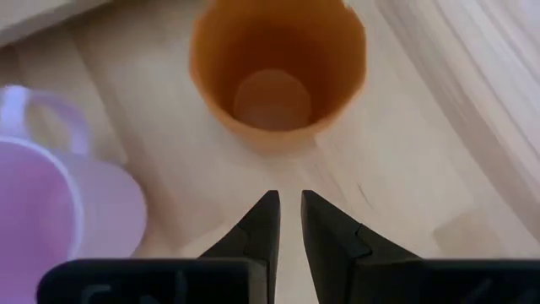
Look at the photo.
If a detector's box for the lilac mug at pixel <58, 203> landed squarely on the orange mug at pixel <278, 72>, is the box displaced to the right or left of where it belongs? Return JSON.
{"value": "right"}

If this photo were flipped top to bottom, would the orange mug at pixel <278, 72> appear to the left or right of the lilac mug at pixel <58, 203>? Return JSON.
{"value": "right"}

